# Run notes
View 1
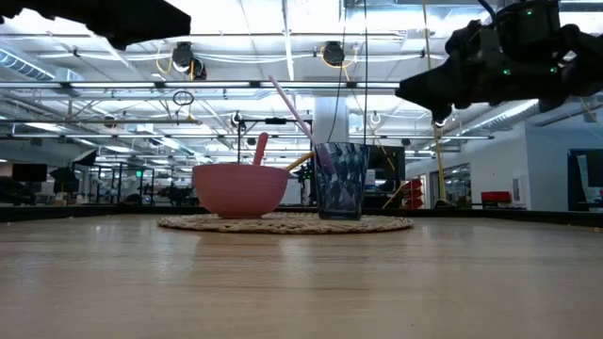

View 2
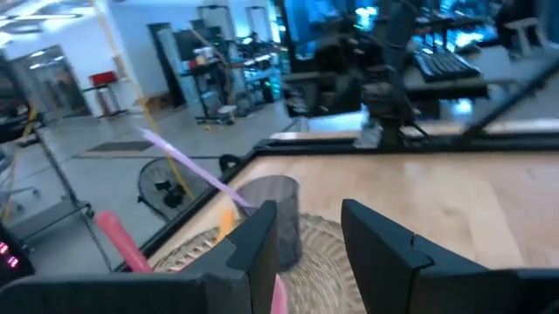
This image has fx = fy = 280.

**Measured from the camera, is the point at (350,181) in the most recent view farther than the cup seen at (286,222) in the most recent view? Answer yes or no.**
Yes

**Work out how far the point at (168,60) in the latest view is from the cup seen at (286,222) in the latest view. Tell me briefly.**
Somewhere around 6.08 m.

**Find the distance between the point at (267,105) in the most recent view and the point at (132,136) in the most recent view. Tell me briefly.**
Around 2.38 m.

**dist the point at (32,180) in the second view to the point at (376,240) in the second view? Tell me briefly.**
It's about 4.93 m.

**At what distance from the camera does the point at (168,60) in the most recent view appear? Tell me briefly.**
Maybe 5.61 m.

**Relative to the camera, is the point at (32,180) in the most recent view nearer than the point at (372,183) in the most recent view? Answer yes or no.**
No

